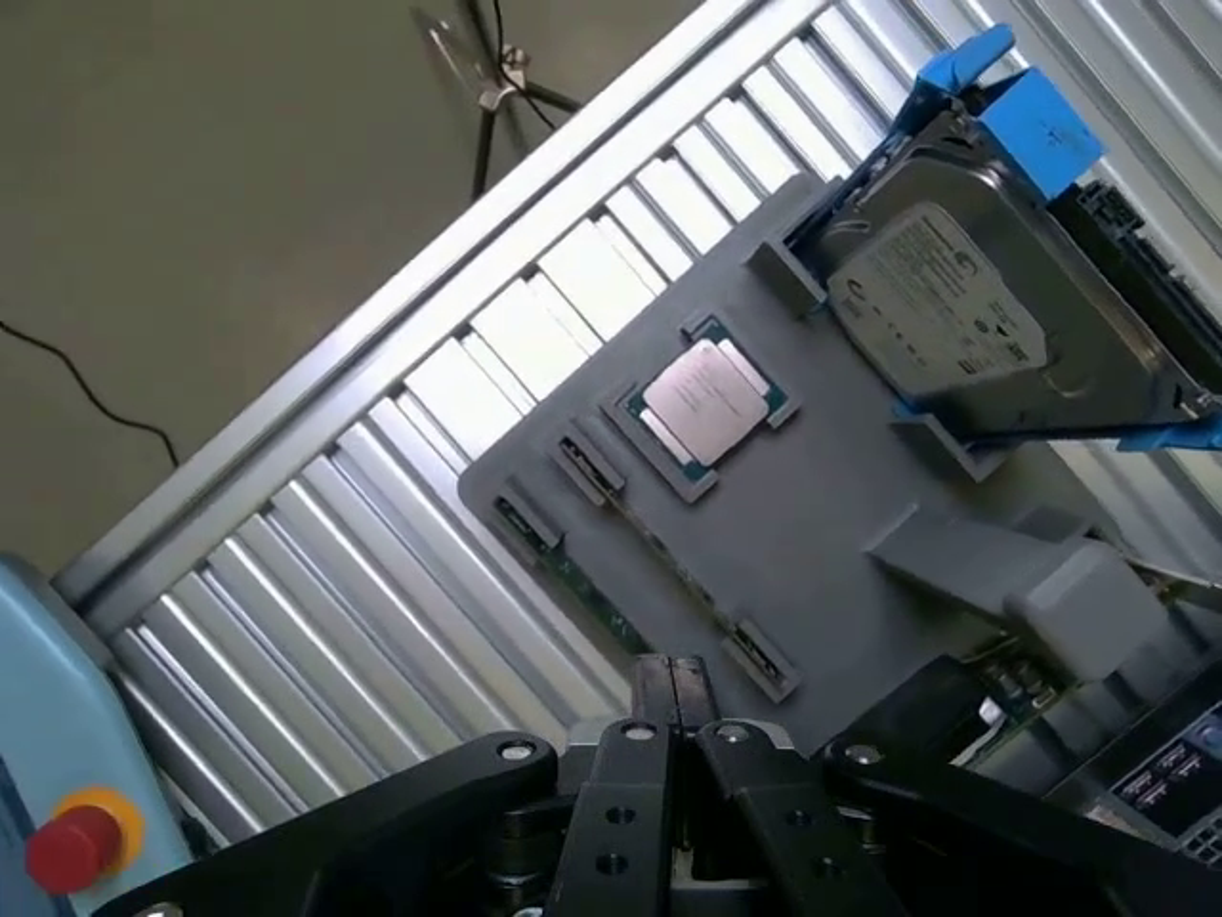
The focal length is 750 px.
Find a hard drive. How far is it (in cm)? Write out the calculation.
Position in the image: (1012, 314)
Endpoints: (894, 144), (1109, 431)
Apparent size = sqrt((1109 - 894)^2 + (431 - 144)^2) = 359 px
True size: about 10.3 cm
Distance = focal length * true size / apparent size = 750 * 10.3 / 359 = 21.5 cm
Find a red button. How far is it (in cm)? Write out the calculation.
Position in the image: (73, 849)
Endpoints: (48, 824), (101, 876)
Apparent size = sqrt((101 - 48)^2 + (876 - 824)^2) = 74 px
True size: about 2.8 cm
Distance = focal length * true size / apparent size = 750 * 2.8 / 74 = 28.4 cm
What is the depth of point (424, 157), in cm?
114.1
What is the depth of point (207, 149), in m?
1.16
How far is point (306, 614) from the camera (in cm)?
34.3
